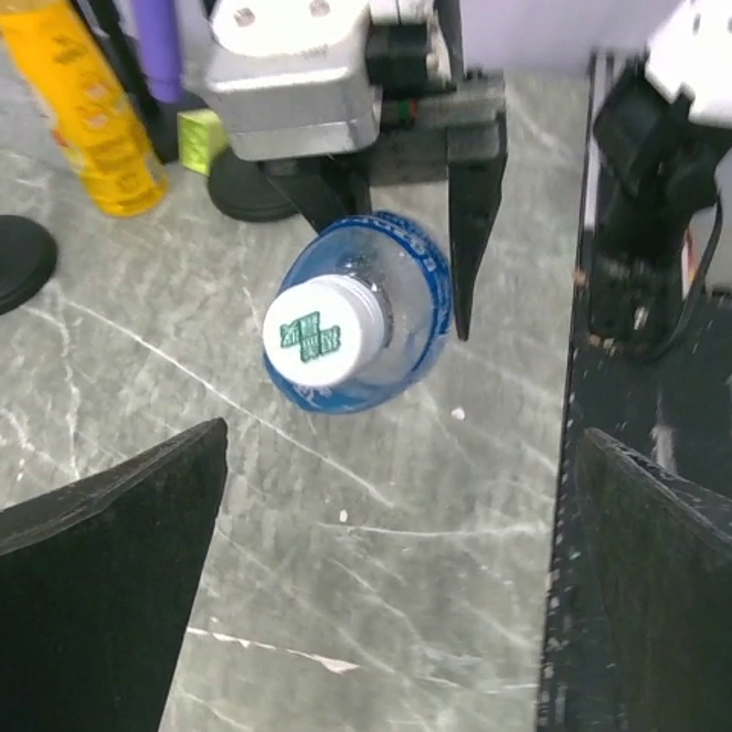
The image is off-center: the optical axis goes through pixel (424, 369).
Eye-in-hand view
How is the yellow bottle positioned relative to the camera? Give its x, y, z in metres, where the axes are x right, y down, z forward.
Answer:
[-0.258, -0.189, 0.465]
